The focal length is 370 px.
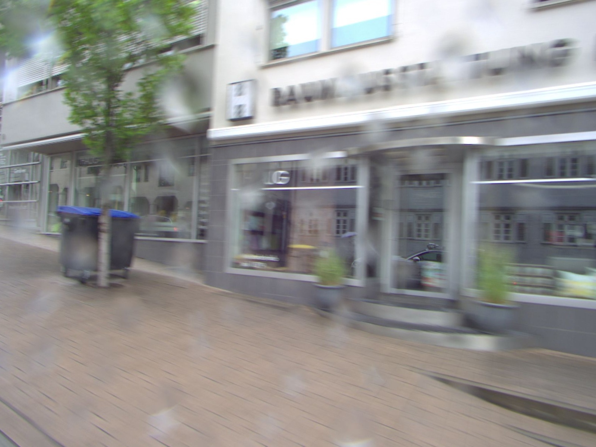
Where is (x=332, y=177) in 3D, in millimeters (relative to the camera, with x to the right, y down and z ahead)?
(667, -887, 7373)

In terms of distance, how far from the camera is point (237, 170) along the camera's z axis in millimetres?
7423

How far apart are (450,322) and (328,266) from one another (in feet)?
6.20

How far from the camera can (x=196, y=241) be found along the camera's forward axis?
9360 mm

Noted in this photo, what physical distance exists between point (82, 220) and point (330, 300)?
4.55m

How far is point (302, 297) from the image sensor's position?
21.1ft

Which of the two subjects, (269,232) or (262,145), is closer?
(262,145)

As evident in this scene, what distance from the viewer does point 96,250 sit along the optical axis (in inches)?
254

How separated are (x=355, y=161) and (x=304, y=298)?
2.45 m

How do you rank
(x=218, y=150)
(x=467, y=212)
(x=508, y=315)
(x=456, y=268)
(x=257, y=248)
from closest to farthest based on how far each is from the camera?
(x=508, y=315) → (x=467, y=212) → (x=456, y=268) → (x=218, y=150) → (x=257, y=248)

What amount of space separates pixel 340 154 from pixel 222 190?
2503 mm

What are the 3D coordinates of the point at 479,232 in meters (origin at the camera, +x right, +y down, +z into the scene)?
(2.62, 0.14, 5.47)

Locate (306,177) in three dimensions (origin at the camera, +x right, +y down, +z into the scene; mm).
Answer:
(173, -906, 7653)

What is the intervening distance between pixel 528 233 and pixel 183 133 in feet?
29.2

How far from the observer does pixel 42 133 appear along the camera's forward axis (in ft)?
34.3

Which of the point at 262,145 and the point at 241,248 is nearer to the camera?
the point at 262,145

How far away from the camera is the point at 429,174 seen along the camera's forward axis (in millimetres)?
6664

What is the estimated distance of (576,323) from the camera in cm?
487

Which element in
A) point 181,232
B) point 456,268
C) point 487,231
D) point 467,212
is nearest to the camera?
point 467,212

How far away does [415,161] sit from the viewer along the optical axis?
660 centimetres

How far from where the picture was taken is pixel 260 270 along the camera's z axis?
278 inches

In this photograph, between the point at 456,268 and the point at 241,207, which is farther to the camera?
the point at 241,207

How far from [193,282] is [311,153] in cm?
357
